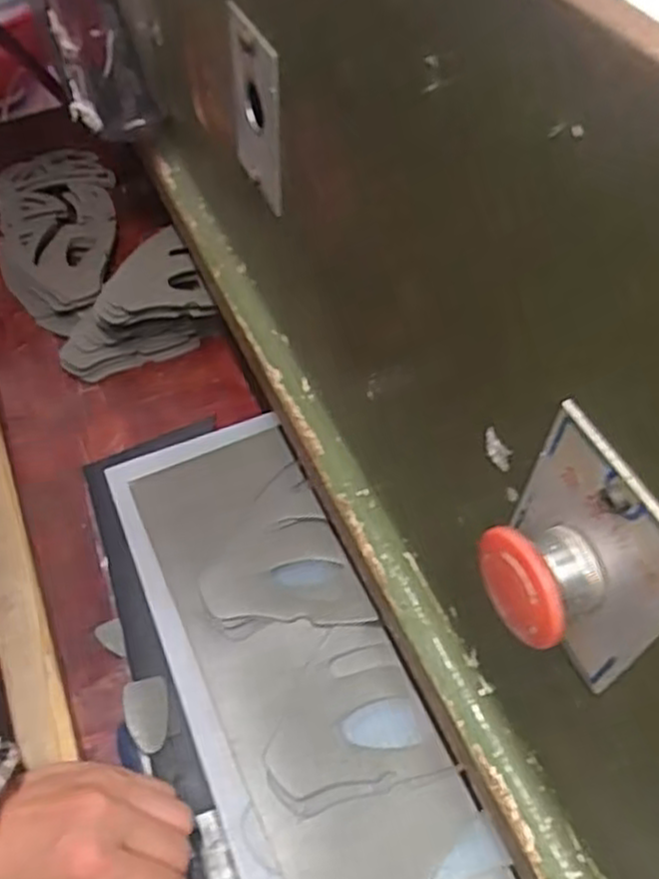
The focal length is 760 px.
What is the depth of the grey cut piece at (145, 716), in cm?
45.1
